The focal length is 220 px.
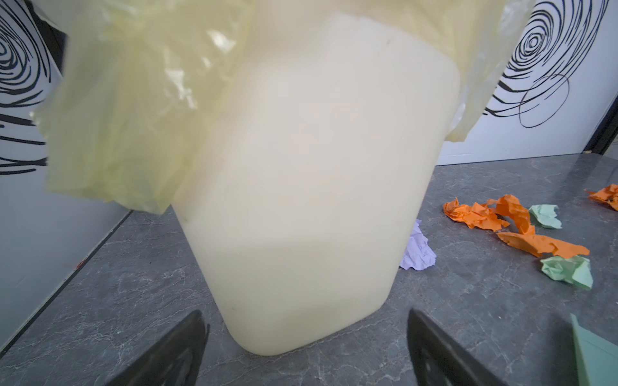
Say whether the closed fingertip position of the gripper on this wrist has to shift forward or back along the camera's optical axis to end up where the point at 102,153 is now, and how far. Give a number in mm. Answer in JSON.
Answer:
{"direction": "back", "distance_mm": 28}

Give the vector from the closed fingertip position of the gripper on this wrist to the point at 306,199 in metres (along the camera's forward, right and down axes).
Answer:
(0.016, 0.001, -0.049)

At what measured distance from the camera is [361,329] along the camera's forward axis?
0.219 meters

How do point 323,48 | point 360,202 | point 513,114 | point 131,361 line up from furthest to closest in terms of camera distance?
point 513,114, point 131,361, point 360,202, point 323,48

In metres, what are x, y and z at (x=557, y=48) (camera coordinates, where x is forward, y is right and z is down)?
(0.479, 0.557, -0.307)

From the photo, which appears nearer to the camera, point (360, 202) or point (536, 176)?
point (360, 202)

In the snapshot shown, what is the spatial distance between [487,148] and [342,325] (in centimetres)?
62.2

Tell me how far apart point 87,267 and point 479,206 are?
0.595 m

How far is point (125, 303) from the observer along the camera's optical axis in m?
0.249

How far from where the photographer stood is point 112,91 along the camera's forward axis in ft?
0.194

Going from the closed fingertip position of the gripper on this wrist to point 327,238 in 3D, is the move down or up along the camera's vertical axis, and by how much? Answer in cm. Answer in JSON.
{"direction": "up", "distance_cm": 2.6}

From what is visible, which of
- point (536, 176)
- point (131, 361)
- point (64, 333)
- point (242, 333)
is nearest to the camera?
point (242, 333)

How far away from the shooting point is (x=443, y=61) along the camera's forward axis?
0.100m

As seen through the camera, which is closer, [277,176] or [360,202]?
[277,176]

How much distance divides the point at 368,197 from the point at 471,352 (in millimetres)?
192

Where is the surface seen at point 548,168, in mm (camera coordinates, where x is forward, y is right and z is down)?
(502, 563, -60)

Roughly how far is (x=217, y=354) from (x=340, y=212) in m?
0.184

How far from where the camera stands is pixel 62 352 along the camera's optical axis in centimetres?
20.8

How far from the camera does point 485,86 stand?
5.20 inches

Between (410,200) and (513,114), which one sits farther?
(513,114)

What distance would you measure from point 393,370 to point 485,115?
60.0 centimetres

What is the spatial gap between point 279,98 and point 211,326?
0.233m

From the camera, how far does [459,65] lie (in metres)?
0.107

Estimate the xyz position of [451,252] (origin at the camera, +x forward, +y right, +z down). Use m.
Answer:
(0.301, 0.202, 0.074)

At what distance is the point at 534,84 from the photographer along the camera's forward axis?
513 millimetres

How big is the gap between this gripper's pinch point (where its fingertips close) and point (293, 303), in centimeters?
6.7

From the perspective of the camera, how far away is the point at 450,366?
0.217 feet
